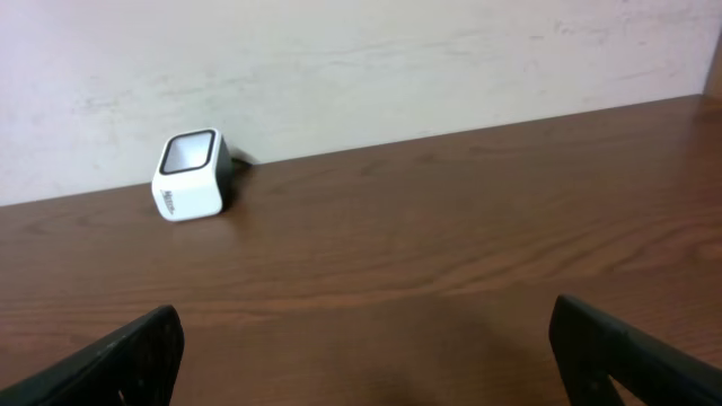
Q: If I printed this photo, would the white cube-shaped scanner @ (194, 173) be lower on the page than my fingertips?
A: No.
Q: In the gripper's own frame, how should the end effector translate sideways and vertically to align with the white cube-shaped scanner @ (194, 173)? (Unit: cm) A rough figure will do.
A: Left: 21 cm, down: 9 cm.
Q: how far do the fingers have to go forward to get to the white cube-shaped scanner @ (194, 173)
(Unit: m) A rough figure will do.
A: 0.37 m.
